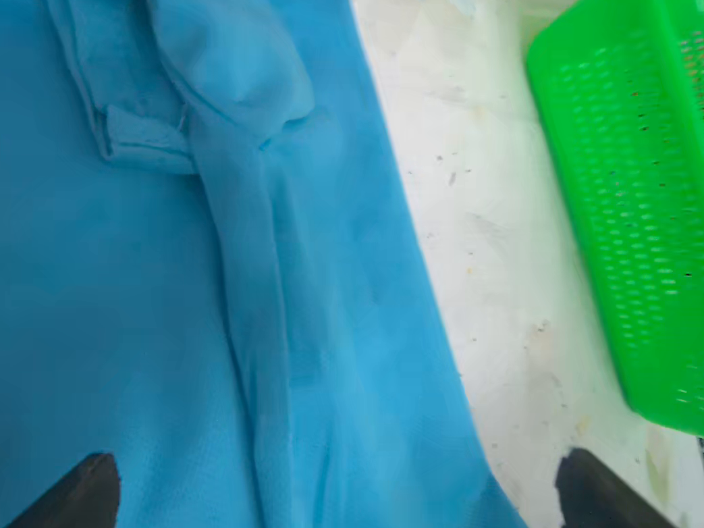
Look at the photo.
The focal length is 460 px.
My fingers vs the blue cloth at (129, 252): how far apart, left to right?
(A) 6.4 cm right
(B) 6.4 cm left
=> B
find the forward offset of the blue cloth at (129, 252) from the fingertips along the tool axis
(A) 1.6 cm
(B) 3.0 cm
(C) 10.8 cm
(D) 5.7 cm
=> D
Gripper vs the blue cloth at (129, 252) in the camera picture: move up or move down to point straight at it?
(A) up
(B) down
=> A
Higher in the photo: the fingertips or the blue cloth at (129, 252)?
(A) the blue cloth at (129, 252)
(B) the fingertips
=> A
